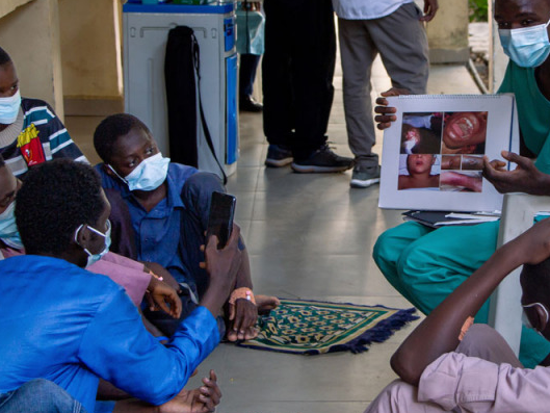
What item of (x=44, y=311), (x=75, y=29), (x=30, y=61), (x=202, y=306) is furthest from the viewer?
(x=75, y=29)

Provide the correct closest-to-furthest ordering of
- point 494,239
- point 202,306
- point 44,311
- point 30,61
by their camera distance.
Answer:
point 44,311 → point 202,306 → point 494,239 → point 30,61

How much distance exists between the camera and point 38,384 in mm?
2090

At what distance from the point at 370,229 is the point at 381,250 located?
197cm

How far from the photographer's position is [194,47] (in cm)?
594

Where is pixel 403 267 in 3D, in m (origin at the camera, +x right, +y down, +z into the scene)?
(0.42, 0.20, 3.20)

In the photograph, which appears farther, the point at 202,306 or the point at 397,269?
the point at 397,269

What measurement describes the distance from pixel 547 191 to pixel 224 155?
12.3 ft

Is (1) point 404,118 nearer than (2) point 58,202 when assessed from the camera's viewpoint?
No

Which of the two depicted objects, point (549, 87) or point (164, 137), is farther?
point (164, 137)

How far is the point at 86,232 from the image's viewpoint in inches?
95.6

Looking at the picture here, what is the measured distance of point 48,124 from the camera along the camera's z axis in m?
3.95

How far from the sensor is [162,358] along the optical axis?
2353 millimetres

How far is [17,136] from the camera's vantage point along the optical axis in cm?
383

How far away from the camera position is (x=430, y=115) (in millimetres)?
3306

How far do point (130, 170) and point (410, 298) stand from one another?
113 cm

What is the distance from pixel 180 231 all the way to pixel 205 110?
239 cm

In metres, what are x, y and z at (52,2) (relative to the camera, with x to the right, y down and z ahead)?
(-1.26, -1.16, 5.77)

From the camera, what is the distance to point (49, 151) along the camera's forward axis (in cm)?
395

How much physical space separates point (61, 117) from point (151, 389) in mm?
4234

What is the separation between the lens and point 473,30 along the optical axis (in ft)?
43.0

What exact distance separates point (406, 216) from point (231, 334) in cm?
81

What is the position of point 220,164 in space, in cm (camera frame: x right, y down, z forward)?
(-33, -26, 615)
